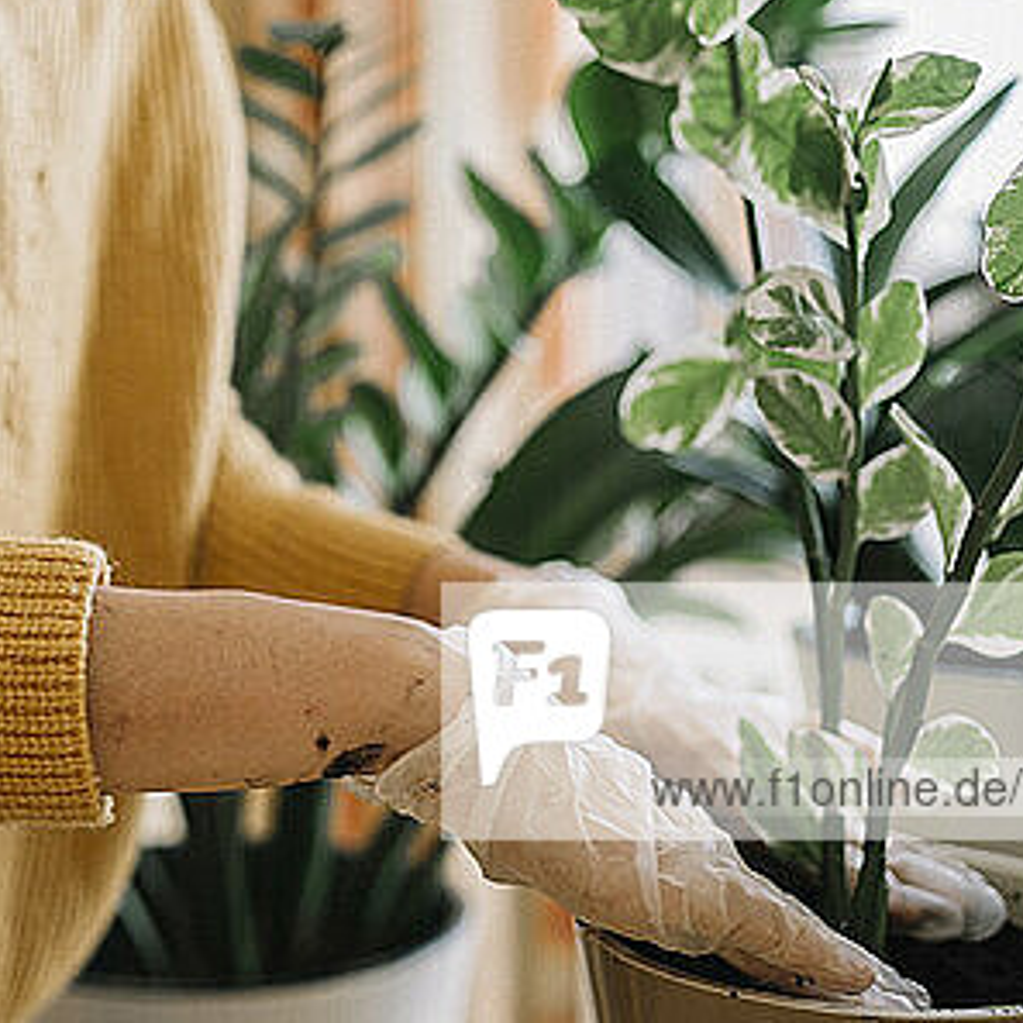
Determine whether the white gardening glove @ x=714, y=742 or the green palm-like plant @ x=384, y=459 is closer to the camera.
The white gardening glove is closest.

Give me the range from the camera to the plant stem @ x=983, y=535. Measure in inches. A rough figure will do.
Looks like 40 inches.

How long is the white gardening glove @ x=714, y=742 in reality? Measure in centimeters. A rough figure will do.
around 27 centimeters

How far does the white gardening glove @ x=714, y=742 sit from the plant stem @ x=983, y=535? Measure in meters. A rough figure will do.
Close to 0.22 meters.

